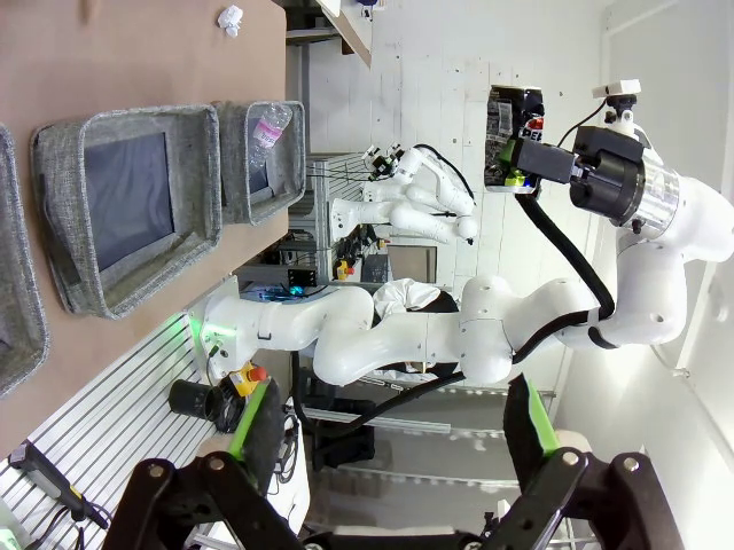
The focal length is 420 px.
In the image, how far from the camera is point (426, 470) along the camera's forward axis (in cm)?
320.2

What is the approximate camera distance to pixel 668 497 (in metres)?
1.618

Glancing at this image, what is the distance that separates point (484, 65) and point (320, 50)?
135.2 cm

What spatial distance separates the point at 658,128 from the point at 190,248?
8.649 feet

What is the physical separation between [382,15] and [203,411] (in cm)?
323.6

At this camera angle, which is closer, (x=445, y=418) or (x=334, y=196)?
(x=334, y=196)

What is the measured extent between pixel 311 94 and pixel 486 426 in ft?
11.027

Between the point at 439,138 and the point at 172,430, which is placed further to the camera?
the point at 439,138

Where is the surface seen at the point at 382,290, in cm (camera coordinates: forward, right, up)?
(193.1, 5.9, -4.3)

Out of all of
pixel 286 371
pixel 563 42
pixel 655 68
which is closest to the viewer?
pixel 655 68

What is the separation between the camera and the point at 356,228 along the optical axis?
95.30 inches

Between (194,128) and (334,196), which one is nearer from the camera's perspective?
(194,128)

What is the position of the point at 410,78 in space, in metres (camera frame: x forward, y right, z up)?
(3.055, 0.323, 1.623)

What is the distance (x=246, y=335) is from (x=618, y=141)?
839 mm

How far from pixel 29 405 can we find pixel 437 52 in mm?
3376

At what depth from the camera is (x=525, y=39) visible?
2741 mm

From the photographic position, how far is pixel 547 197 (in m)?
3.112

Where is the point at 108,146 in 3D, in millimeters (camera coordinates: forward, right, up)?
(432, -328, 170)

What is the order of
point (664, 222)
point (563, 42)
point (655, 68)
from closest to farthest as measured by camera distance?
point (664, 222), point (655, 68), point (563, 42)

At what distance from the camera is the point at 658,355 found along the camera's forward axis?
1954 millimetres

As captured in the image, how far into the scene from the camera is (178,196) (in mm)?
594

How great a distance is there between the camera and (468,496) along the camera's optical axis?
9.598 feet

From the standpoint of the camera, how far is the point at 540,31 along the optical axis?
105.75 inches
